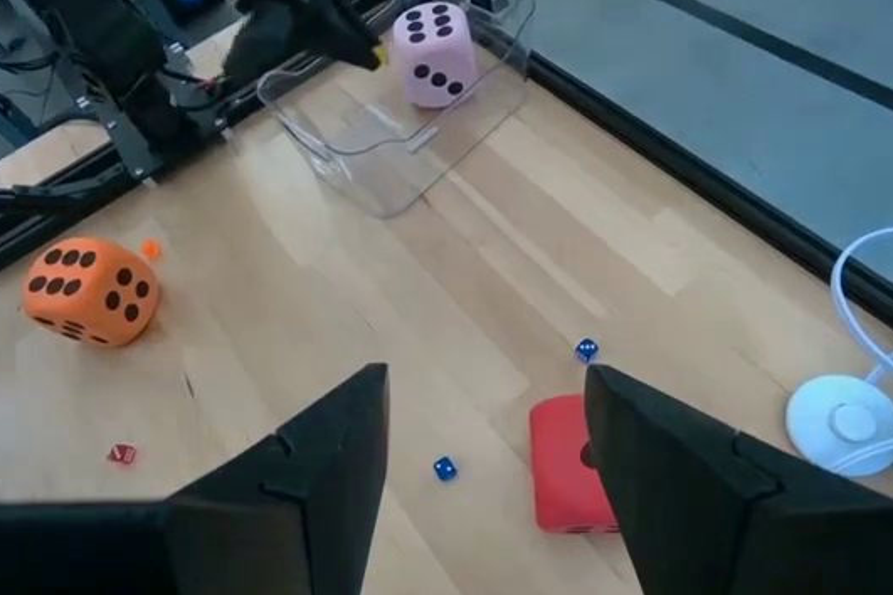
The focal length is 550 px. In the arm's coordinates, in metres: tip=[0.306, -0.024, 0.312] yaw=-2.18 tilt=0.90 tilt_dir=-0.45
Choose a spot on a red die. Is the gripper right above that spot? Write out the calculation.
Red die: pixel (574, 510)
Going straight down, the gripper lands at: (545, 547)
Gap right in the picture ≈ 0.021 m
Gap up in the picture ≈ 0.013 m
Picture right, in the arm's axes = (cos(yaw), sin(yaw)) = (cos(-2.18), sin(-2.18)) = (-0.572, -0.820)
Picture up, in the arm's axes = (-sin(yaw), cos(yaw)) = (0.820, -0.572)
Move = gap right × picture right + gap up × picture up = 0.021 × (-0.572, -0.820) + 0.013 × (0.820, -0.572) = (-0.001, -0.025) m
Target = tip + move = (0.306, -0.024) + (-0.001, -0.025) = (0.305, -0.049) m
Length of the move = √((-0.001)² + (-0.025)²) = 0.025 m
Lined up (within 0.02 m)? 0.025 ≥ 0.02, so no
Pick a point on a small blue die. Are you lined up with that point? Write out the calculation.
Small blue die: pixel (443, 466)
Going straight down, the gripper lands at: (545, 547)
Gap right in the picture ≈ -0.071 m
Gap up in the picture ≈ 0.056 m
Picture right, in the arm's axes = (cos(yaw), sin(yaw)) = (cos(-2.18), sin(-2.18)) = (-0.572, -0.820)
Picture up, in the arm's axes = (-sin(yaw), cos(yaw)) = (0.820, -0.572)
Move = gap right × picture right + gap up × picture up = -0.071 × (-0.572, -0.820) + 0.056 × (0.820, -0.572) = (0.087, 0.026) m
Target = tip + move = (0.306, -0.024) + (0.087, 0.026) = (0.393, 0.002) m
Length of the move = √(0.087² + 0.026²) = 0.091 m
Lined up (within 0.02 m)? 0.091 ≥ 0.02, so no
